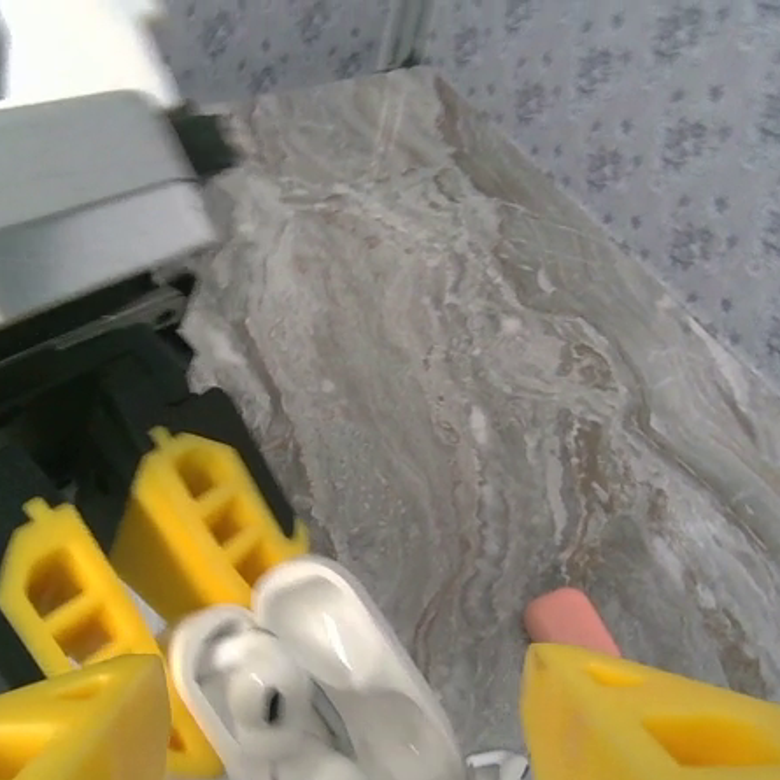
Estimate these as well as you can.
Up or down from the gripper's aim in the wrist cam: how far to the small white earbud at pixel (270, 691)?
2.5 cm down
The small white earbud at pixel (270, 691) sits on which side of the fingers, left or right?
Left
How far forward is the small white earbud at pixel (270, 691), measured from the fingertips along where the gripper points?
About 2.1 cm
